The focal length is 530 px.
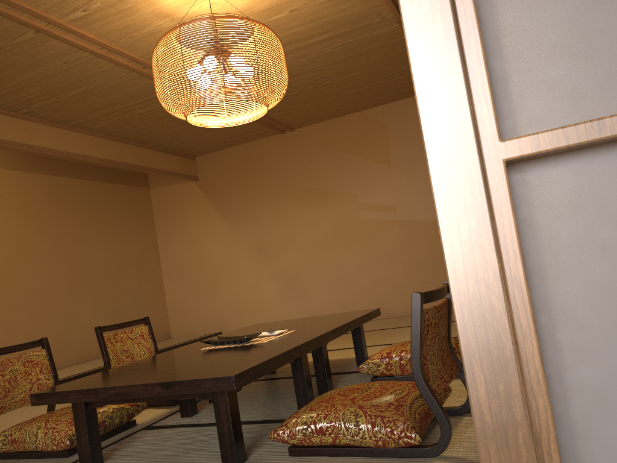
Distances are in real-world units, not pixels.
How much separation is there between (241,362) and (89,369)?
145 inches

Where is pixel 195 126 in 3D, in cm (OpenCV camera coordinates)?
(-127, -130, 601)

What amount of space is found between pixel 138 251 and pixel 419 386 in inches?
238

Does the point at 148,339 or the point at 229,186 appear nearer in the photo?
the point at 148,339

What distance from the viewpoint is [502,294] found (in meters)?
0.25

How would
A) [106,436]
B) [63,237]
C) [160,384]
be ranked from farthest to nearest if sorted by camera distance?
1. [63,237]
2. [106,436]
3. [160,384]

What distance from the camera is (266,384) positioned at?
348 cm

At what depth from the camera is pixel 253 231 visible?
23.0 ft

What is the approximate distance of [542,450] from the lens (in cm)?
25

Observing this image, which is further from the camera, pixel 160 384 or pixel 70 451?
pixel 70 451

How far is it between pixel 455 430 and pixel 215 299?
218 inches

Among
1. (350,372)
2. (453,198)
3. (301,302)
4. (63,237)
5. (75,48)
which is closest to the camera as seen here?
(453,198)

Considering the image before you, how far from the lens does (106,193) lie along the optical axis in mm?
6814

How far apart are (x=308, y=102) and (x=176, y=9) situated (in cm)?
248

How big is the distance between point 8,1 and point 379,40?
8.94 feet

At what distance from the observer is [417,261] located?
6.19 metres

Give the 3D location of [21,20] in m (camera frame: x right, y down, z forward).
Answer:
(-1.76, -1.36, 3.27)

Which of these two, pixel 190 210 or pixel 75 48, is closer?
pixel 75 48

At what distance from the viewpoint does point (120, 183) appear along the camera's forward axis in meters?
7.08

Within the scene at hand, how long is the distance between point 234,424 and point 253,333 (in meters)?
1.34

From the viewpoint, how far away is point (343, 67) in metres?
4.96

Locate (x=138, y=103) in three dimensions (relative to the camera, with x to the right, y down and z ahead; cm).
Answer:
(-159, -130, 502)

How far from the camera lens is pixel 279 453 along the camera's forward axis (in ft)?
6.76
